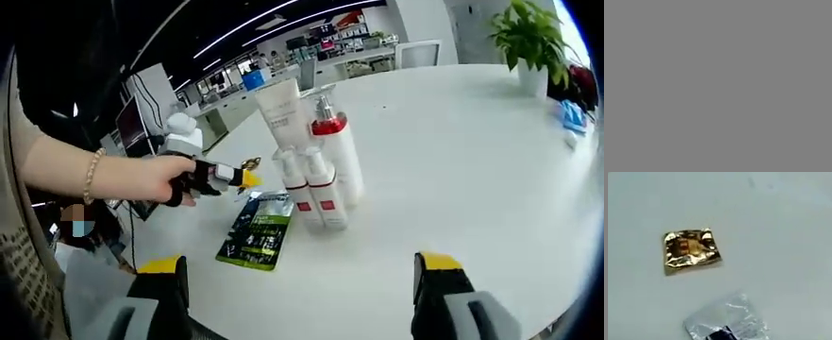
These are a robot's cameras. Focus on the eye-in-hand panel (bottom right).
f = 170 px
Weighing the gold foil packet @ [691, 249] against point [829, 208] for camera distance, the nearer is the gold foil packet @ [691, 249].
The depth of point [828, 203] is 13 in.
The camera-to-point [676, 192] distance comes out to 11 in.
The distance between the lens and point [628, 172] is 15 in.
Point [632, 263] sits 7 in from the camera.
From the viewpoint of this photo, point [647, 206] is 10 in away.
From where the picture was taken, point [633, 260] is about 7 in away.
